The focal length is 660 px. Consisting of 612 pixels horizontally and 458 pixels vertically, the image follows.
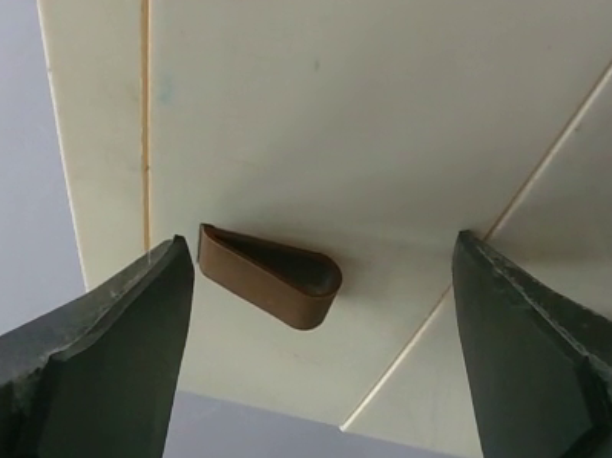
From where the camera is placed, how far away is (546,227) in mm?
135

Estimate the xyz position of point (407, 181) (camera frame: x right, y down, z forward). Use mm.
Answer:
(21, -10, 134)

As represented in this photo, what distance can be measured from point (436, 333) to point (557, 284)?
0.04m

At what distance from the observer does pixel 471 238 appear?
0.461ft

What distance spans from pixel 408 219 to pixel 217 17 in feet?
0.20

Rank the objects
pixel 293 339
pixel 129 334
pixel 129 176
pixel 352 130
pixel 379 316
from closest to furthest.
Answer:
pixel 129 334 → pixel 352 130 → pixel 129 176 → pixel 379 316 → pixel 293 339

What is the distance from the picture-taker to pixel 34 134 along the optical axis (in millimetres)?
445

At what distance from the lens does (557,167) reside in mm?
121

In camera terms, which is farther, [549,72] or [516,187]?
[516,187]

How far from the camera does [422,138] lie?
124 millimetres

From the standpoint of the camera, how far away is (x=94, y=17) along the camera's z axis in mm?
115

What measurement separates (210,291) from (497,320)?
9.4cm

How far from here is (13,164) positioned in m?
0.45

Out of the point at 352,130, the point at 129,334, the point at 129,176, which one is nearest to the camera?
the point at 129,334

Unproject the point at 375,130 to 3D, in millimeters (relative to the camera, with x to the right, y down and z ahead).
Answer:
(13, -19, 125)

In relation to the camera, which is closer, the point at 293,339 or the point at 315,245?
the point at 315,245

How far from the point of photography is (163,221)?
16.0 cm

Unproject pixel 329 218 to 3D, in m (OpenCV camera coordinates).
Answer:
(0.005, -0.003, 0.148)

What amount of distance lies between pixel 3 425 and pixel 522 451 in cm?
7.0

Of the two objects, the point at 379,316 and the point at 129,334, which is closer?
the point at 129,334

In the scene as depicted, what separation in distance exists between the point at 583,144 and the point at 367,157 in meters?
0.04

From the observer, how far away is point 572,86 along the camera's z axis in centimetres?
10.7
